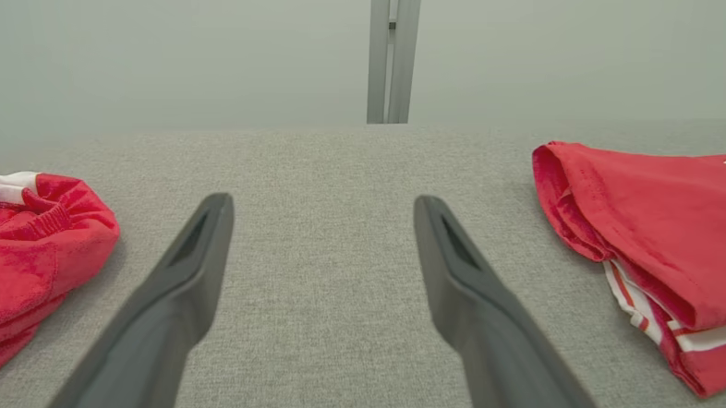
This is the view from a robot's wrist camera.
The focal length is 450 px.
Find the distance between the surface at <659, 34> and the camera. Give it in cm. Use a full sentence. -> The depth of the surface at <659, 34> is 85.0 cm.
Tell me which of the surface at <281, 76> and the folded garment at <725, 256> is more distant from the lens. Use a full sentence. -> Out of the surface at <281, 76> and the folded garment at <725, 256>, the one further from the camera is the surface at <281, 76>.
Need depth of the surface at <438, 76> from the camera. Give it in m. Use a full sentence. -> The surface at <438, 76> sits 0.827 m from the camera.
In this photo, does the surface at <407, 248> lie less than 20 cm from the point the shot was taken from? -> No
